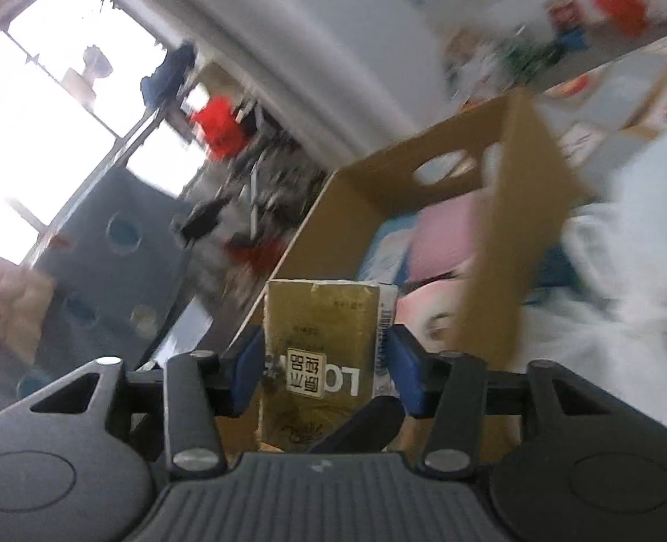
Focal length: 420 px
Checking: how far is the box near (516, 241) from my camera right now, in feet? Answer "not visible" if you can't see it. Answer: approx. 1.0ft
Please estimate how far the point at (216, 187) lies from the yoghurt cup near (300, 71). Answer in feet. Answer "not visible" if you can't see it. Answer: not visible
